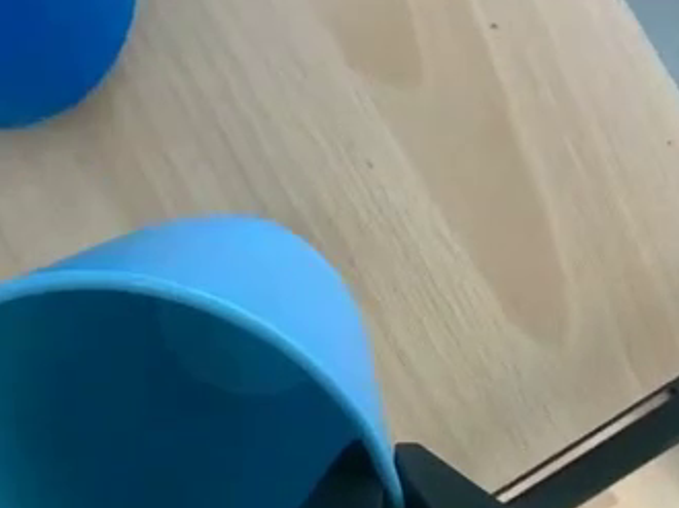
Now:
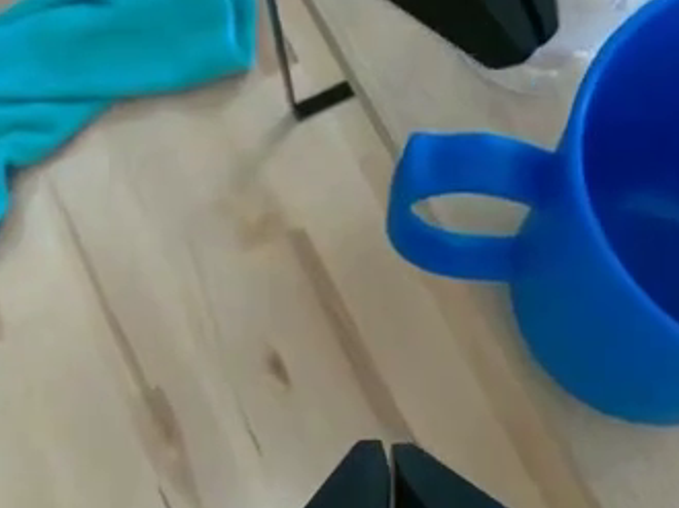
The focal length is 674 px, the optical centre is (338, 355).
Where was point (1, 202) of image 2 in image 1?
out of view
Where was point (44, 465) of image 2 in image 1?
out of view
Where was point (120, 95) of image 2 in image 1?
out of view
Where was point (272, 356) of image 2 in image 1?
out of view
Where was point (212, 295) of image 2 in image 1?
out of view
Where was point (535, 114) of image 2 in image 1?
out of view
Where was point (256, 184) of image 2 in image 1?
out of view
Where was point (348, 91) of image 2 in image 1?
out of view
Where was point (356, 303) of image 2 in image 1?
out of view
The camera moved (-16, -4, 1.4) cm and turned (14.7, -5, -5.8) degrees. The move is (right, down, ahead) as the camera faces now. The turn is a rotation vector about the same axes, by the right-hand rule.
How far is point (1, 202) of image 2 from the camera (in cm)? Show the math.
In image 1: out of view, so can't triangulate
Depth ≈ 38.0 cm
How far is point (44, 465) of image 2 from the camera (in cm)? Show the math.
In image 1: out of view, so can't triangulate
Depth ≈ 35.9 cm
